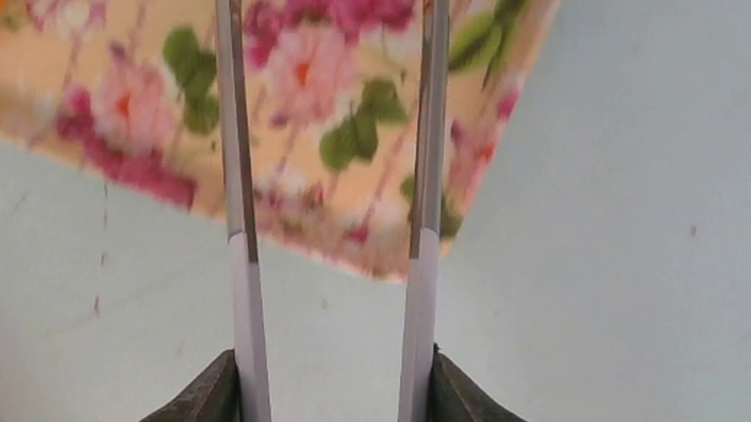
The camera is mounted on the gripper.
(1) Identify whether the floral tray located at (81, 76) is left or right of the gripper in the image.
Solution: Left
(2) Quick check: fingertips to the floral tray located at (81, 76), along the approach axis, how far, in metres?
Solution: 0.118 metres
